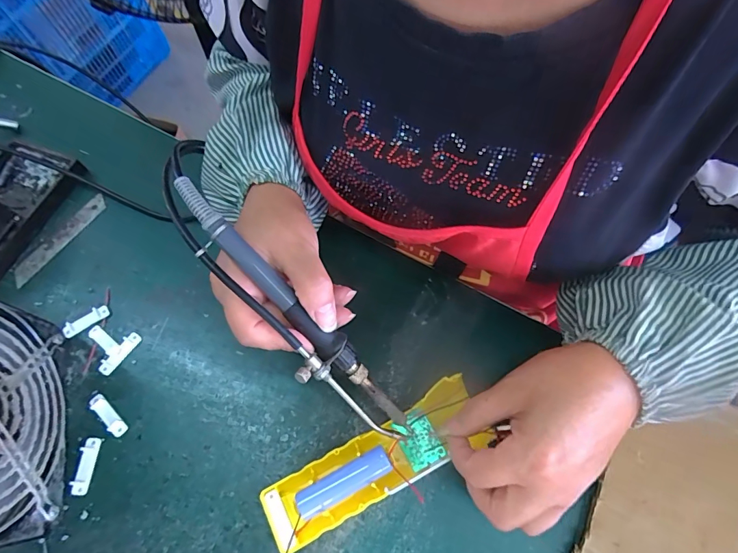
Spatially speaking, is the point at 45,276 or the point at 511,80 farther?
the point at 45,276

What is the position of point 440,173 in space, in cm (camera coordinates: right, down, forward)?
(4.4, -6.4, 25.3)

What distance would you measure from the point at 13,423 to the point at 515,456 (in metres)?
0.30

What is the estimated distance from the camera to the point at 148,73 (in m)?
1.46

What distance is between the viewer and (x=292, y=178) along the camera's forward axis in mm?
293

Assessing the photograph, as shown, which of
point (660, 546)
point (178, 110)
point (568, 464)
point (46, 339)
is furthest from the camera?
point (178, 110)

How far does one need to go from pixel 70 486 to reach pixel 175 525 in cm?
8.1

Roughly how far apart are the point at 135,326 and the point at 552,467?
319 millimetres

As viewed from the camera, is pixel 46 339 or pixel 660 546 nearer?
pixel 660 546

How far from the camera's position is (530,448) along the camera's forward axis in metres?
0.22

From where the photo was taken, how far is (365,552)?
27.6cm

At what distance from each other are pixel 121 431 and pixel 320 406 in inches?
5.85

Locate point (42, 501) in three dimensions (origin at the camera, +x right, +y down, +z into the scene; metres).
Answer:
(-0.213, 0.147, 0.267)

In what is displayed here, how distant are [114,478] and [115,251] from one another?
189 mm

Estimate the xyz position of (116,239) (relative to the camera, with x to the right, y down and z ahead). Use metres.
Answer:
(-0.233, -0.034, 0.377)

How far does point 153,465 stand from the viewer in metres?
0.30

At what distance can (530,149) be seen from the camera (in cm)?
21.7

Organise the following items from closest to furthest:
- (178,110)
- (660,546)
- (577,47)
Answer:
(577,47)
(660,546)
(178,110)

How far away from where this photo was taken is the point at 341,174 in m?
0.29

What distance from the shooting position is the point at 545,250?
24.5cm

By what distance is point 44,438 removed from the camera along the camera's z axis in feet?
0.92

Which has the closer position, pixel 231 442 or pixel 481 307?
pixel 231 442

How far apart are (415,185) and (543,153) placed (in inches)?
3.14
